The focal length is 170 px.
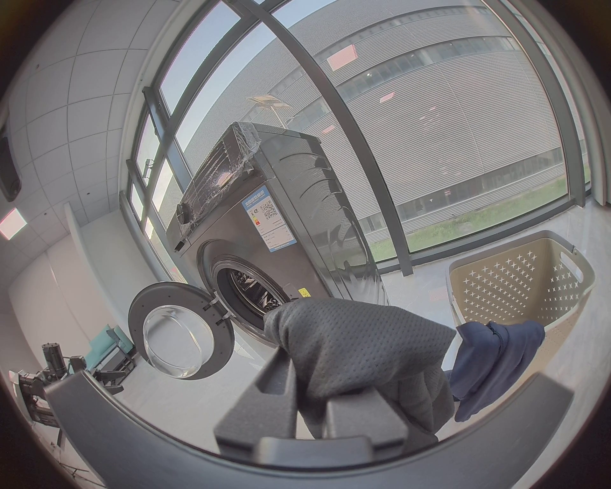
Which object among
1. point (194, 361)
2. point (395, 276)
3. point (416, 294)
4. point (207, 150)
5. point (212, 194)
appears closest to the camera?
point (212, 194)

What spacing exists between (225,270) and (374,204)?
0.846 m

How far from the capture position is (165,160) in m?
1.476

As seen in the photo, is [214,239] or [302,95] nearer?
[214,239]

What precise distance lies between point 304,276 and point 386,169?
0.833m

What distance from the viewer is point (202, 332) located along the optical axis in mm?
518

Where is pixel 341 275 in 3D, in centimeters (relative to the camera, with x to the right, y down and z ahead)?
(7.9, 7.0, 36.1)

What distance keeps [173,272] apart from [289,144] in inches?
144.82

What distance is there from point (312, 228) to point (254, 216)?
0.111 meters

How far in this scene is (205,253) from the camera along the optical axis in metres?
0.465

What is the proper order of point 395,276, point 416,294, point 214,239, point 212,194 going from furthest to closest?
point 395,276 → point 416,294 → point 214,239 → point 212,194

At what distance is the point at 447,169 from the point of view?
2.238ft

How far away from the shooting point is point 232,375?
79.6cm

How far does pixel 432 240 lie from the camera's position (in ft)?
2.901

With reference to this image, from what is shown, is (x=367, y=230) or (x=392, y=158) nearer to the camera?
(x=392, y=158)

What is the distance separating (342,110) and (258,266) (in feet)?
2.608

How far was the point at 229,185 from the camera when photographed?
0.273m

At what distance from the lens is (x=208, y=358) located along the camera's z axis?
543mm

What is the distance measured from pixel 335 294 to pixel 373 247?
2.784ft

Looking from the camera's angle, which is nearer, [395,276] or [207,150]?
[395,276]

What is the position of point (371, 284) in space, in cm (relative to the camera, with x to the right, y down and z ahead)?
(22.0, 13.7, 52.8)

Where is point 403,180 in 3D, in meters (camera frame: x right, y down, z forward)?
(0.549, -0.359, 0.812)

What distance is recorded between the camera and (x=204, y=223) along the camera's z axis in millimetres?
369
